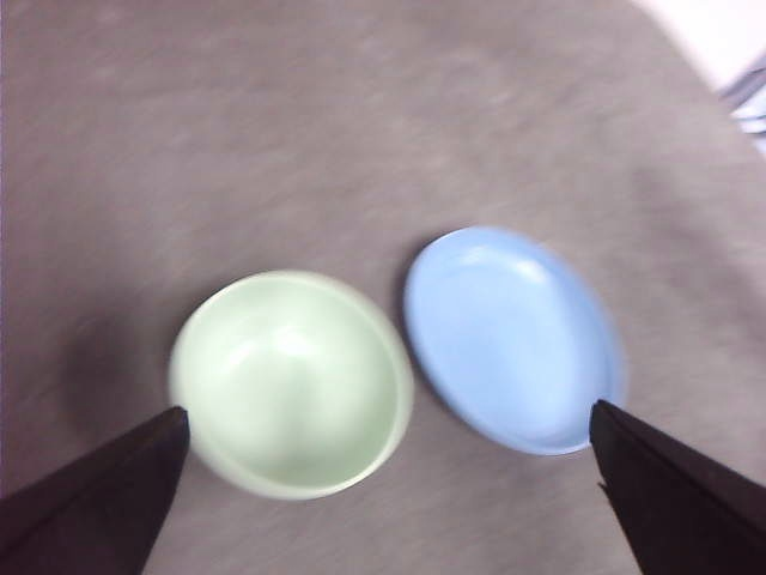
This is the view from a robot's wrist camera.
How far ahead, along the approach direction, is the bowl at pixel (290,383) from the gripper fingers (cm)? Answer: 21.5 centimetres.
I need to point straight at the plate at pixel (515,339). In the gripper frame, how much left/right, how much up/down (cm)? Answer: Right by 10.4 centimetres, down by 13.3 centimetres.
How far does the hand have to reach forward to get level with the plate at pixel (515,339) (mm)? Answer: 315 millimetres.
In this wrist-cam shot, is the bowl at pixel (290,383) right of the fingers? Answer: No.
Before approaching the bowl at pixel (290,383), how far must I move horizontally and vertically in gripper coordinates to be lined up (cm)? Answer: Left by 7.0 centimetres, down by 11.8 centimetres.
